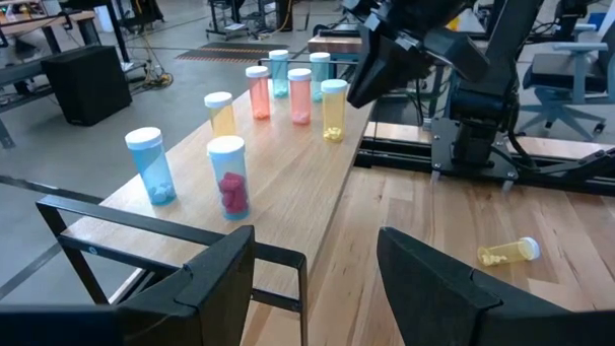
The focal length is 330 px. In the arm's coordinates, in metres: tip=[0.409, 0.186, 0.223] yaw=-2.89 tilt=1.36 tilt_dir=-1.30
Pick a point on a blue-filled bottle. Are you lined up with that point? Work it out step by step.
Blue-filled bottle: pixel (277, 55)
Where the gripper would land if lowered vertically: below the picture
Gap right in the picture ≈ -0.032 m
Gap up in the picture ≈ 0.385 m
Picture right, in the arm's axes = (cos(yaw), sin(yaw)) = (cos(-2.89), sin(-2.89)) = (-0.969, -0.249)
Picture up, in the arm's axes = (-sin(yaw), cos(yaw)) = (0.249, -0.969)
Move = gap right × picture right + gap up × picture up = -0.032 × (-0.969, -0.249) + 0.385 × (0.249, -0.969) = (0.127, -0.365) m
New position = tip + move = (0.409, 0.186) + (0.127, -0.365) = (0.536, -0.179) m
Length of the move = √(0.127² + (-0.365)²) = 0.386 m
Lined up (within 0.02 m)? 0.386 ≥ 0.02, so no
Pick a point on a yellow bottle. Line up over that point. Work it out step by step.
Yellow bottle: pixel (521, 250)
Where the gripper would land if lowered vertically: below the picture
Gap right in the picture ≈ 0.245 m
Gap up in the picture ≈ 0.202 m
Picture right, in the arm's axes = (cos(yaw), sin(yaw)) = (cos(-2.89), sin(-2.89)) = (-0.969, -0.249)
Picture up, in the arm's axes = (-sin(yaw), cos(yaw)) = (0.249, -0.969)
Move = gap right × picture right + gap up × picture up = 0.245 × (-0.969, -0.249) + 0.202 × (0.249, -0.969) = (-0.187, -0.257) m
New position = tip + move = (0.409, 0.186) + (-0.187, -0.257) = (0.222, -0.071) m
Length of the move = √((-0.187)² + (-0.257)²) = 0.318 m
Lined up to begin with (within 0.02 m)? 0.318 ≥ 0.02, so no
